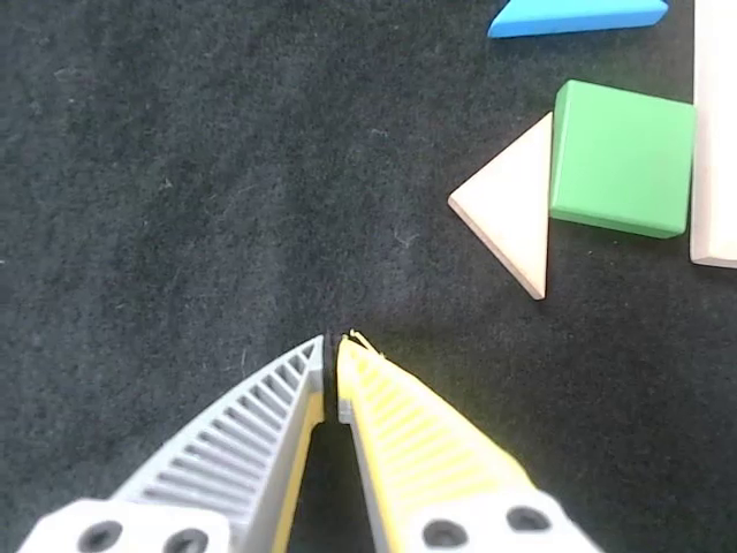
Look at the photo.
Can you tell how far the green square at pixel <621, 159> is from the camera (inches)?
5.3 inches.
Compute the depth of the spot at pixel <299, 296> in camera coordinates. I need it in inches.
5.4 inches.
Does the camera see the spot at pixel <164, 508> at a greater distance than the spot at pixel <396, 345>?
No.
please estimate depth for the pale wood triangle at pixel <511, 207>
I need it in inches.
5.4 inches.
